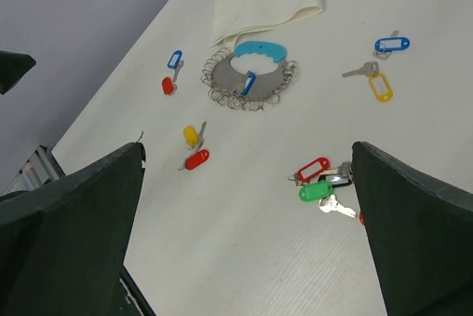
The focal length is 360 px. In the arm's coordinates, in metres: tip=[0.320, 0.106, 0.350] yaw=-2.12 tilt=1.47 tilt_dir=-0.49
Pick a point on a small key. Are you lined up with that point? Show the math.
Small key: pixel (369, 68)
Going straight down, the gripper lands at: (393, 267)
Offset right in the picture ≈ 0.020 m (measured in the arm's xy plane; from this camera angle, the point appears left of the landing spot)
Offset up in the picture ≈ 0.271 m
Picture right, in the arm's axes = (cos(yaw), sin(yaw)) = (cos(-2.12), sin(-2.12)) = (-0.522, -0.853)
Picture up, in the arm's axes = (-sin(yaw), cos(yaw)) = (0.853, -0.522)
Move = offset right × picture right + offset up × picture up = 0.020 × (-0.522, -0.853) + 0.271 × (0.853, -0.522) = (0.221, -0.159) m
New position = tip + move = (0.320, 0.106) + (0.221, -0.159) = (0.541, -0.053) m
Distance to move = √(0.221² + (-0.159)²) = 0.272 m
Lined up (within 0.02 m)? 0.272 ≥ 0.02, so no
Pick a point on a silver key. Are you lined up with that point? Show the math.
Silver key: pixel (328, 204)
Going straight down, the gripper lands at: (393, 267)
Offset right in the picture ≈ -0.067 m
Offset up in the picture ≈ 0.082 m
Picture right, in the arm's axes = (cos(yaw), sin(yaw)) = (cos(-2.12), sin(-2.12)) = (-0.522, -0.853)
Picture up, in the arm's axes = (-sin(yaw), cos(yaw)) = (0.853, -0.522)
Move = offset right × picture right + offset up × picture up = -0.067 × (-0.522, -0.853) + 0.082 × (0.853, -0.522) = (0.105, 0.014) m
New position = tip + move = (0.320, 0.106) + (0.105, 0.014) = (0.425, 0.120) m
Distance to move = √(0.105² + 0.014²) = 0.106 m
Lined up (within 0.02 m)? 0.106 ≥ 0.02, so no
